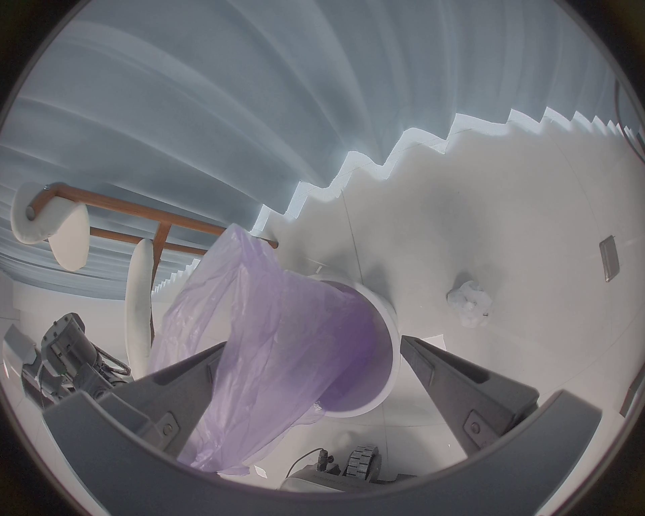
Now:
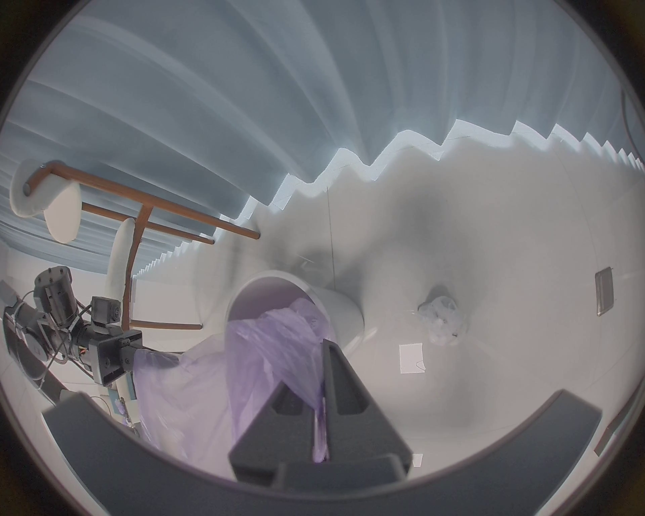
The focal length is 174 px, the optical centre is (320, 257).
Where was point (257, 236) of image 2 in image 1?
[275, 245]
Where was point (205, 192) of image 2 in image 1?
[217, 206]
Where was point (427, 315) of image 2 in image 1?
[457, 301]
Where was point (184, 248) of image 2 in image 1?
[196, 266]
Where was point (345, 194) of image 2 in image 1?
[360, 195]
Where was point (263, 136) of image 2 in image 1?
[281, 144]
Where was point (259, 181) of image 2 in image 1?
[274, 190]
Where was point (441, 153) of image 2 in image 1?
[446, 147]
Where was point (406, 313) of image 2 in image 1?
[436, 302]
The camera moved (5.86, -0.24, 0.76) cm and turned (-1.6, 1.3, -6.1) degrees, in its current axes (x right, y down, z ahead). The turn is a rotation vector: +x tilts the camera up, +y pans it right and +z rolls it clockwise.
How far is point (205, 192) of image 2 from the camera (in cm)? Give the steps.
Same point in image 1: (217, 206)
Lens distortion: too large to triangulate
Depth by eye: about 54.4 cm
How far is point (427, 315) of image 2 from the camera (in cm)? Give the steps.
Same point in image 1: (457, 301)
Lens distortion: too large to triangulate
Depth by eye: about 31.9 cm
